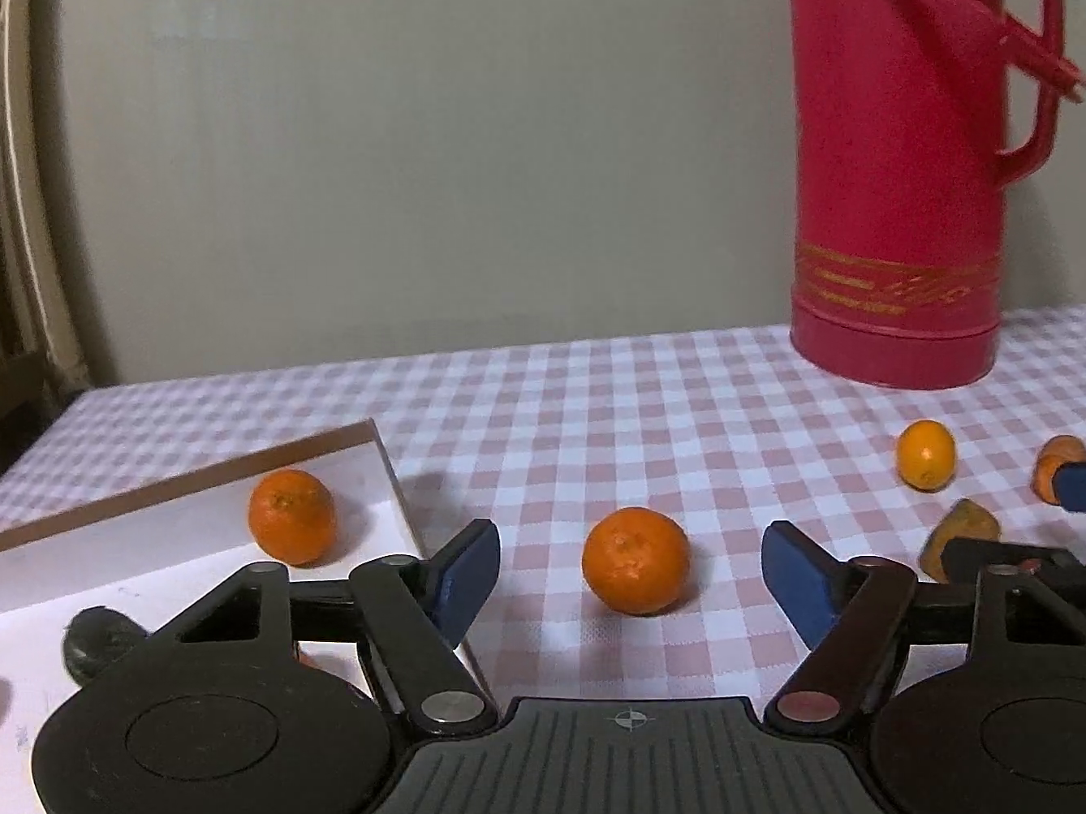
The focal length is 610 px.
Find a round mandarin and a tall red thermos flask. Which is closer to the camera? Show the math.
Round mandarin: pixel (635, 559), depth ≈ 20.1 cm
Tall red thermos flask: pixel (900, 150), depth ≈ 29.9 cm
Comparison: 20.1 < 29.9
Closer to the camera: round mandarin
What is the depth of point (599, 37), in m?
0.393
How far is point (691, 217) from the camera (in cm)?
45.4
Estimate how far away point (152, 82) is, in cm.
37.1
